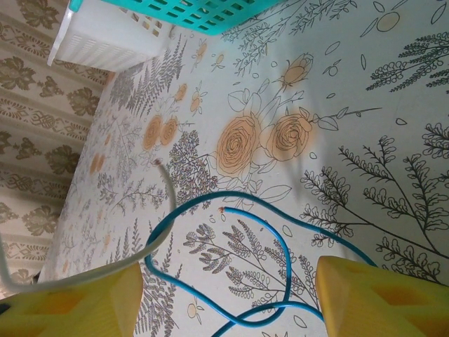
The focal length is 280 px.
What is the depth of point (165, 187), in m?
0.230
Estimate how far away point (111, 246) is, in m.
0.286
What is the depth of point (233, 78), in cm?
19.8
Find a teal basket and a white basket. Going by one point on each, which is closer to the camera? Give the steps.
Teal basket: at (208, 17), depth ~ 19.9 cm
White basket: at (106, 36), depth ~ 27.9 cm
Comparison: 19.9 < 27.9
Closer to the camera: teal basket
